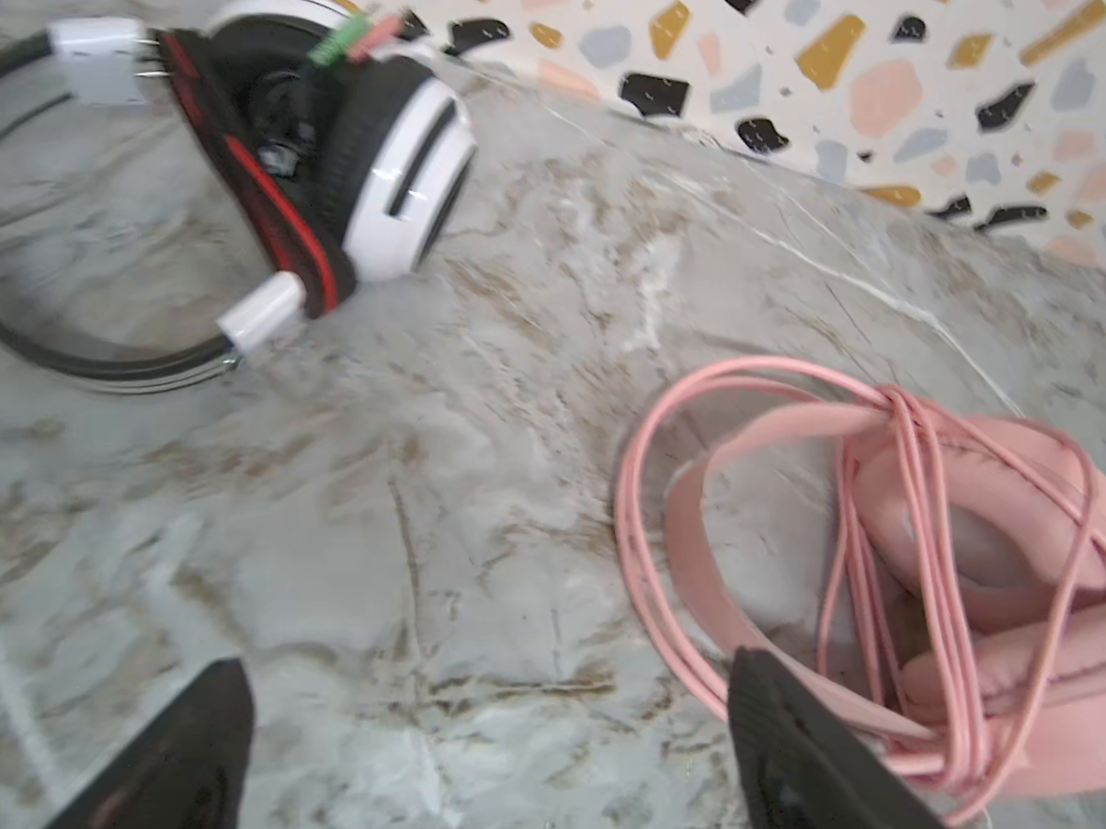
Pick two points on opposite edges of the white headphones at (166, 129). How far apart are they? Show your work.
Real span ≈ 15.5 cm
Edge pixels: (107, 19), (275, 332)
Span in pixels = √((275 − 107)² + (332 − 19)²) = 355 px
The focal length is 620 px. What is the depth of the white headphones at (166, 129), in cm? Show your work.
Distance = focal length × real span ÷ span in pixels = 620 × 15.5 ÷ 355 = 27.1 cm
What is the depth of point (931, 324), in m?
0.448
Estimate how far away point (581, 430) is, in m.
0.323
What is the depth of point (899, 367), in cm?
41.5
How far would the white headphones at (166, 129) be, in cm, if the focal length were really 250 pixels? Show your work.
Distance = focal length × real span ÷ span in pixels = 250 × 15.5 ÷ 355 = 10.9 cm
